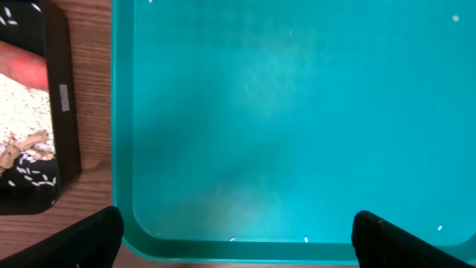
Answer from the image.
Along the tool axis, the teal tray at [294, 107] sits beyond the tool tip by 15.5 centimetres.
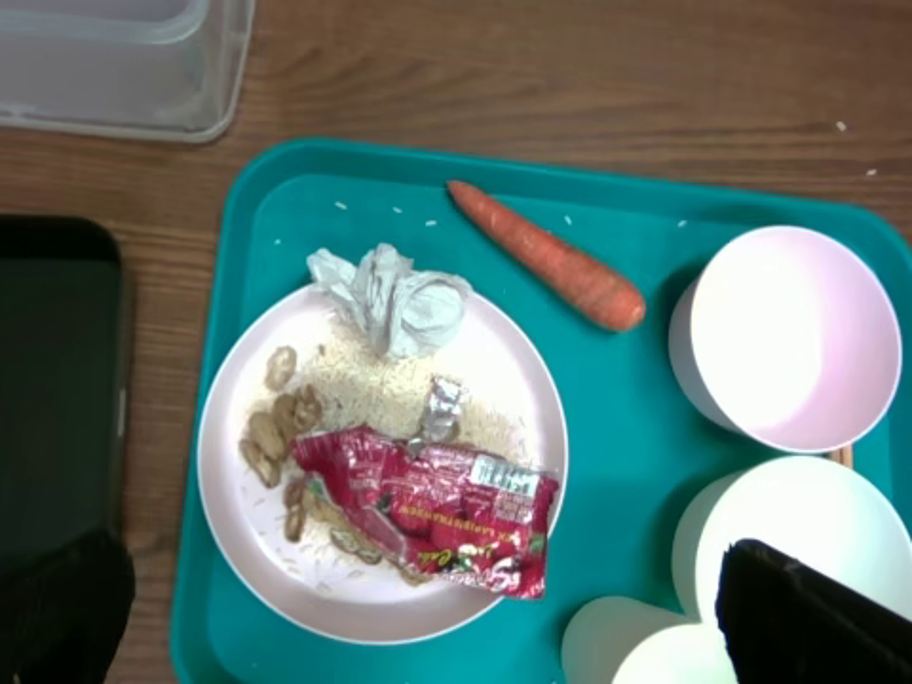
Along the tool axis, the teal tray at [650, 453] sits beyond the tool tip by 21.5 centimetres.
